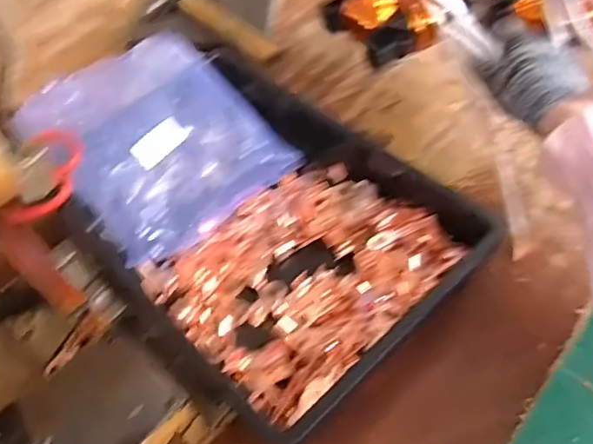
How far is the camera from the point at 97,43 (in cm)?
77.3

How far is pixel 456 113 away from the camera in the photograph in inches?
24.49

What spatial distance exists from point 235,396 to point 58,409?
116 mm

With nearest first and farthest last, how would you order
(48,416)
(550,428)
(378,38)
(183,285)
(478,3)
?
(48,416) < (183,285) < (378,38) < (478,3) < (550,428)

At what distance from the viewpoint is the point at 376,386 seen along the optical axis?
17.29 inches

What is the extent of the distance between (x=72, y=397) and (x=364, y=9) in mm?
440

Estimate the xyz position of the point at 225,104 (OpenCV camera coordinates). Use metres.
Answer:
(-0.069, -0.114, 0.556)

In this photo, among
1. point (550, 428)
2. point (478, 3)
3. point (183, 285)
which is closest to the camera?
point (183, 285)

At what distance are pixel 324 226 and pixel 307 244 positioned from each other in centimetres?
2.4

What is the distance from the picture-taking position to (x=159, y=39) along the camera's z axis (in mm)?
622

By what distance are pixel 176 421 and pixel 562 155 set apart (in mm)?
336

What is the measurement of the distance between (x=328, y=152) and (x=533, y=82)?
21.4 centimetres

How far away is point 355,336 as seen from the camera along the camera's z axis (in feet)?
1.455

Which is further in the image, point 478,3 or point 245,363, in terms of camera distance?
point 478,3

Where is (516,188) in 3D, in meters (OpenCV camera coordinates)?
(0.201, -0.031, 0.522)

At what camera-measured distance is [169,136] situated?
54.0cm

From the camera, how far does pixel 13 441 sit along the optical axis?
35.8cm

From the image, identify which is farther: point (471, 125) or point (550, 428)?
point (550, 428)

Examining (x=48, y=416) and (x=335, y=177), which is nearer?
(x=48, y=416)

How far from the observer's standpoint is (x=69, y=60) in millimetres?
755

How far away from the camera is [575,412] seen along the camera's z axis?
104.5cm

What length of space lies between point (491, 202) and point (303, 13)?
36.3cm

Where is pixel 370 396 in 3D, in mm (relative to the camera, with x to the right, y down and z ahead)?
(57, 134, 436)
